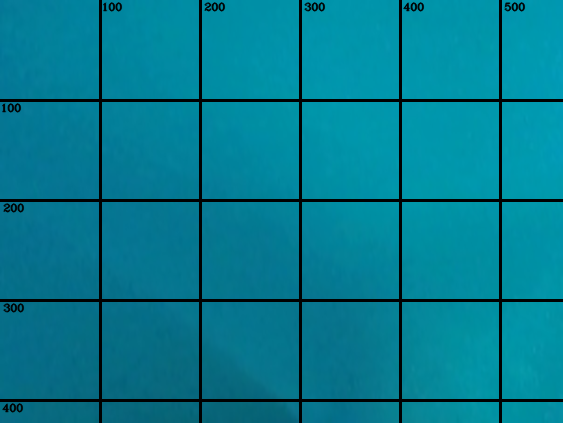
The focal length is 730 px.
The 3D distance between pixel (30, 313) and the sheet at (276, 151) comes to 3.0 centimeters.
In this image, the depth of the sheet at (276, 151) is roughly 8.1 centimeters.
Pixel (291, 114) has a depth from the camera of 8.0 centimeters.
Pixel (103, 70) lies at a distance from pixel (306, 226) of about 2.9 centimeters.
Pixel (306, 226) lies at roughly 8.5 centimeters from the camera.
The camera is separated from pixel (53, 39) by 6.7 centimeters.
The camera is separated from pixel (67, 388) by 7.6 centimeters.
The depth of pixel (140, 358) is 7.9 centimeters.
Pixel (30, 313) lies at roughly 7.2 centimeters from the camera.
